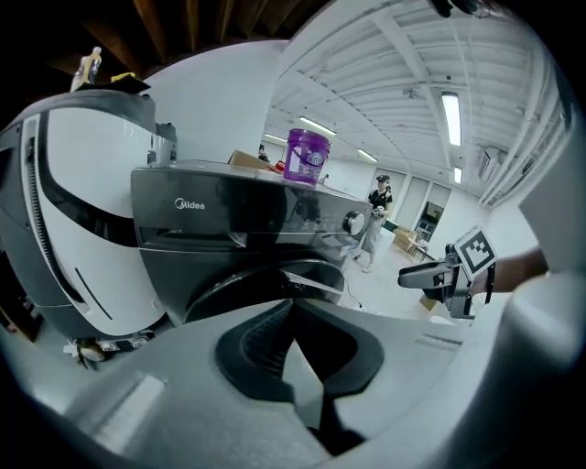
Need to know the nearer one: point (396, 186) or point (210, 116). point (210, 116)
Need to know the nearer one: point (200, 197) or point (209, 141). point (200, 197)
Need to know the nearer one: point (287, 232) or point (189, 227). point (189, 227)
does the camera sit more than 2200 millimetres from point (414, 192)
(yes/no) yes
